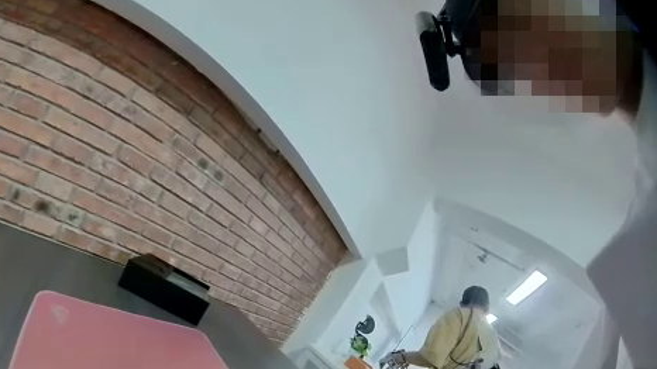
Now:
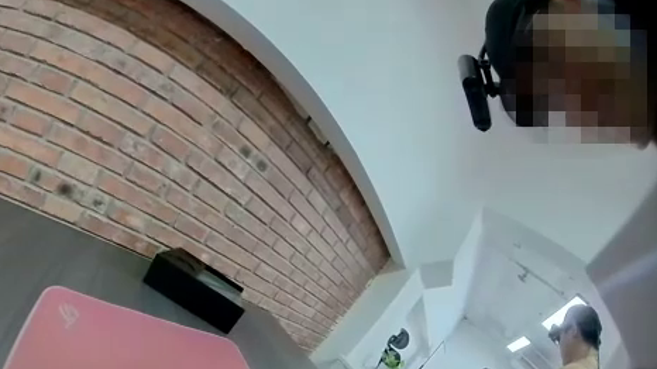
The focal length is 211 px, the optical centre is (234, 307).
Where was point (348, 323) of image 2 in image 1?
[314, 313]
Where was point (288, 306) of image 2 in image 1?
[254, 301]
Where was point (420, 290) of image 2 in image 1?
[379, 278]
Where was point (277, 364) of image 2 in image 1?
[243, 349]
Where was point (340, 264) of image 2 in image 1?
[299, 258]
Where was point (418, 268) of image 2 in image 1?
[373, 257]
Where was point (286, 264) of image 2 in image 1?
[249, 262]
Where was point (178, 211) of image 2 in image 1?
[145, 221]
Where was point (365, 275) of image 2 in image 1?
[325, 267]
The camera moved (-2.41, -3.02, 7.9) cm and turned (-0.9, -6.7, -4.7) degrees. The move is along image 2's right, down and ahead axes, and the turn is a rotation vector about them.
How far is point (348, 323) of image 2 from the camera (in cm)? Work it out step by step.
Same point in image 1: (314, 313)
Lens distortion: too large to triangulate
Depth by eye ≈ 128.6 cm
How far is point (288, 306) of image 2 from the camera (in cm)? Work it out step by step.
Same point in image 1: (254, 301)
Lens distortion: small
Without the rotation = (254, 301) rotated by (0.9, 6.7, 4.7) degrees = (280, 300)
Parallax in x = 280 − 288 = -8 px, too small to triangulate
Depth by eye ≈ 103.8 cm
